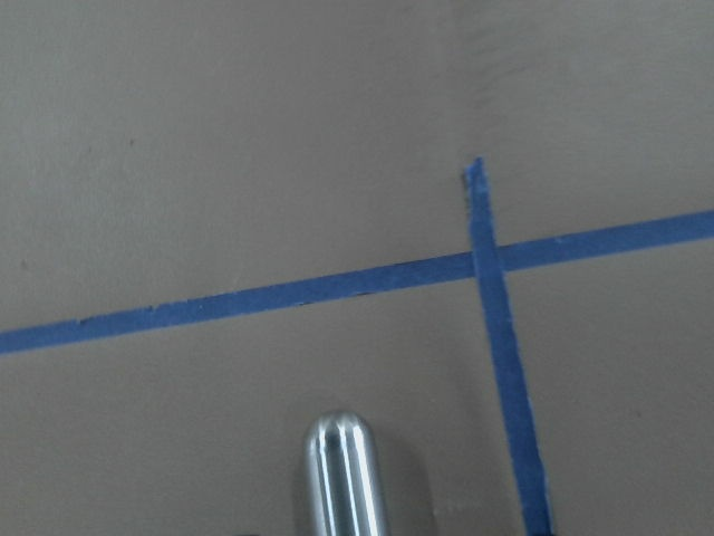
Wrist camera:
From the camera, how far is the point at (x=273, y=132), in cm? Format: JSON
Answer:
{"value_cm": 22}
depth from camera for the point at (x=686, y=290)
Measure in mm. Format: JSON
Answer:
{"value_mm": 177}
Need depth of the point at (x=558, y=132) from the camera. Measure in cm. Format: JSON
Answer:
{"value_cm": 20}
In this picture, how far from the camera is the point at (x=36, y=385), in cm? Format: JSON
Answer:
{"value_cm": 21}
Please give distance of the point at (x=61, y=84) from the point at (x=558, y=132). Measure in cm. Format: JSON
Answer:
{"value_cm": 23}
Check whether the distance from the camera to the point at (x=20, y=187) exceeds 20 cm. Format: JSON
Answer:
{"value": true}
